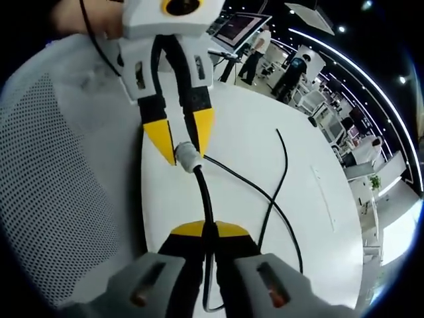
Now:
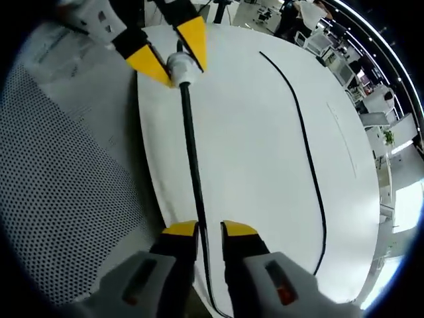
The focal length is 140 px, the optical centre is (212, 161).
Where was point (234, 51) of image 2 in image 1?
[232, 115]
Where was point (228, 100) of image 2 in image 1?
[219, 168]
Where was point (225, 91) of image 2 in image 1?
[217, 159]
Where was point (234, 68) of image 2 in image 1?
[229, 135]
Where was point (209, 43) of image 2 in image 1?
[211, 104]
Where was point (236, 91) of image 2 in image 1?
[227, 159]
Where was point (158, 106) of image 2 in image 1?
[158, 164]
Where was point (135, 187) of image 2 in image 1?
[129, 230]
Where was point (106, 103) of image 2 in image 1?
[112, 145]
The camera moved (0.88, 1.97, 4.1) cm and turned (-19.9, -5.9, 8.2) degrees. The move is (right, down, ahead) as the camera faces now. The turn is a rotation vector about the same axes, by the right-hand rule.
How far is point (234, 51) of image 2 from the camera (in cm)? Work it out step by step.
Same point in image 1: (232, 115)
Lens distortion: too large to triangulate
Depth ≈ 29.7 cm
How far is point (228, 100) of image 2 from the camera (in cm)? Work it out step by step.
Same point in image 1: (219, 168)
Lens distortion: too large to triangulate
Depth ≈ 23.3 cm
